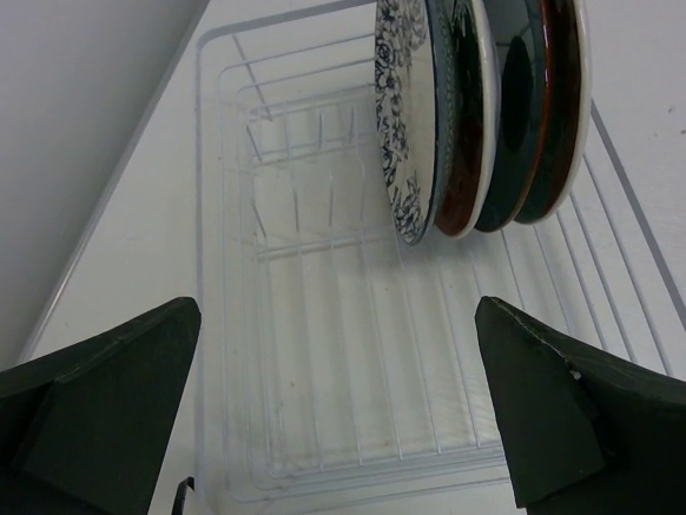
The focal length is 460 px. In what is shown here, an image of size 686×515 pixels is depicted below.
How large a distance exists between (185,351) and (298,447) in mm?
266

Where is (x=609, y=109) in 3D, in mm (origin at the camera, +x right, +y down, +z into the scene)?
(265, -148, 448)

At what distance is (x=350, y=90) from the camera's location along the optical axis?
1.662 ft

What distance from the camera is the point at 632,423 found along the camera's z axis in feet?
0.215

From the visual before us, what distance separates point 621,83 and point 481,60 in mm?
306

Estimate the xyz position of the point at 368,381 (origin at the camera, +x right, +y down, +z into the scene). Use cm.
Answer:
(2.1, 10.3, 38.5)

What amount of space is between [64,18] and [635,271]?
636mm

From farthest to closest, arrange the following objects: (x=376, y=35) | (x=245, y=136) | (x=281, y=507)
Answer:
(x=245, y=136)
(x=376, y=35)
(x=281, y=507)

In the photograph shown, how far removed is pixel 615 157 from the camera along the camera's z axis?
1.400 ft

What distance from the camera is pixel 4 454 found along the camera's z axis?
69 millimetres

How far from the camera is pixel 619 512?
0.239ft

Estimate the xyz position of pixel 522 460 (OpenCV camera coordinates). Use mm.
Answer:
(43, 49, 109)

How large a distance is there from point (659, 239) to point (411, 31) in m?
0.281

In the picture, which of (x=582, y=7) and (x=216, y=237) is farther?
(x=216, y=237)

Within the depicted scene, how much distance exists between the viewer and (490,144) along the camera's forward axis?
25.7 cm

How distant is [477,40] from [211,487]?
0.375 m

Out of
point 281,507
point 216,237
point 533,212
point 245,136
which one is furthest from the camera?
point 245,136

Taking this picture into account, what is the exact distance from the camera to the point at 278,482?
0.366 m

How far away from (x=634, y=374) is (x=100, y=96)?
637 millimetres

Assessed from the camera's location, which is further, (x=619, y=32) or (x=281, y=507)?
(x=619, y=32)

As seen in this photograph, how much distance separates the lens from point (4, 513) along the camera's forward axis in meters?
0.072

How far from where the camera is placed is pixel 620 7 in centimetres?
49.5

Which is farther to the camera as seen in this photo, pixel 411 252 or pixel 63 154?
pixel 63 154
